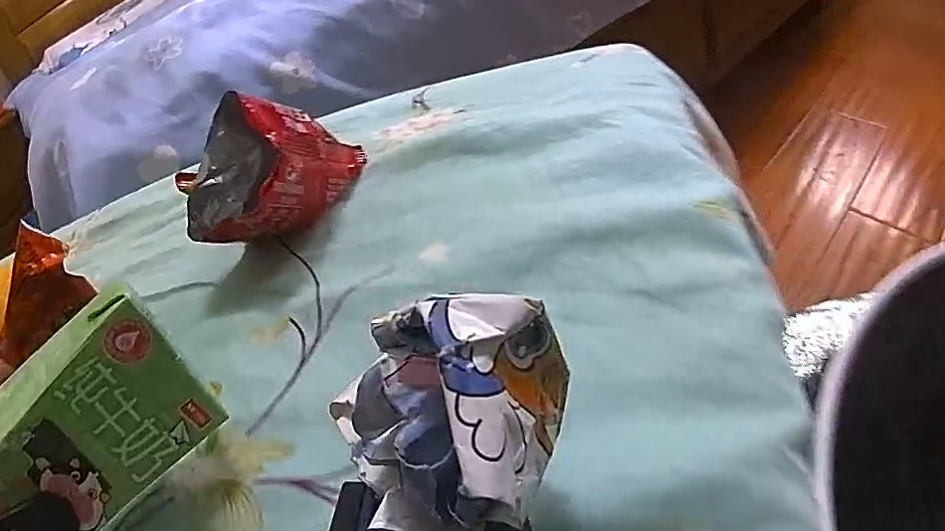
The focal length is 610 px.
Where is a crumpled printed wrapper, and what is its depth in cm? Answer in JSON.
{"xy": [462, 418], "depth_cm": 9.4}
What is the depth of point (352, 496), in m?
0.11
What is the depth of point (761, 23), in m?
0.95
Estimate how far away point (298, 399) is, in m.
0.18
